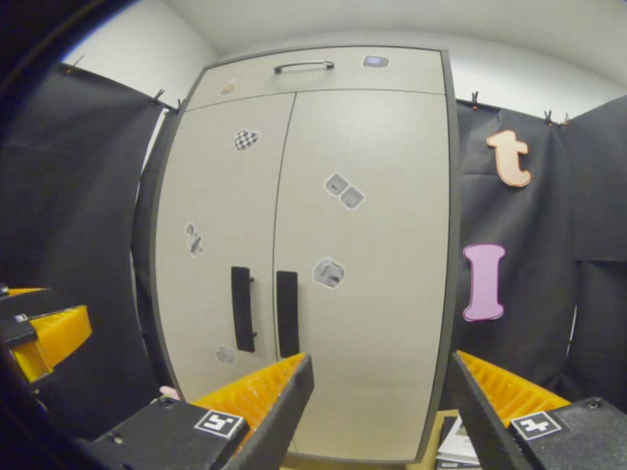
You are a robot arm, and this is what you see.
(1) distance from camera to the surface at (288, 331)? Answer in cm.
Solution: Along the camera's viewing axis, the surface at (288, 331) is 36.2 cm out.
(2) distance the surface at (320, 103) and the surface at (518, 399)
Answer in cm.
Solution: The estimated distance from the surface at (518, 399) to the surface at (320, 103) is 47.6 cm.
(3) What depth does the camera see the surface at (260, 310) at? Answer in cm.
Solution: Along the camera's viewing axis, the surface at (260, 310) is 40.1 cm out.
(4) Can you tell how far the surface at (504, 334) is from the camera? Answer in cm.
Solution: The distance between the camera and the surface at (504, 334) comes out to 73.2 cm.
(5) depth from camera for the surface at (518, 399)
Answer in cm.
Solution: The surface at (518, 399) is at a depth of 6.5 cm.
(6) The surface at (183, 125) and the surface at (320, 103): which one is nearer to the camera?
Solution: Comparing the surface at (183, 125) with the surface at (320, 103), the nearer to the camera is the surface at (320, 103).
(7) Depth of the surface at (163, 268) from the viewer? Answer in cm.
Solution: From where the picture was taken, the surface at (163, 268) is about 44.6 cm away.
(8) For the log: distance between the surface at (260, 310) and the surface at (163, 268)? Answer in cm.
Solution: Measured in 3D, the distance from the surface at (260, 310) to the surface at (163, 268) is 21.6 cm.
